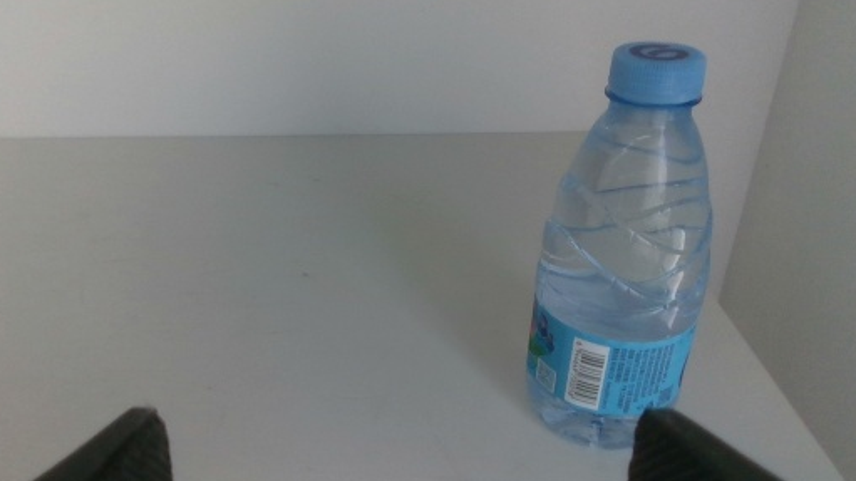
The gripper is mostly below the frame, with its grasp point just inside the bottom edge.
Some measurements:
lateral correction for the blue cap	Right: 0.09 meters
lateral correction for the bottle	Right: 0.09 meters
fingertips to the blue cap along approach axis	0.15 meters
remaining stroke from the gripper tips to the bottle	0.16 meters
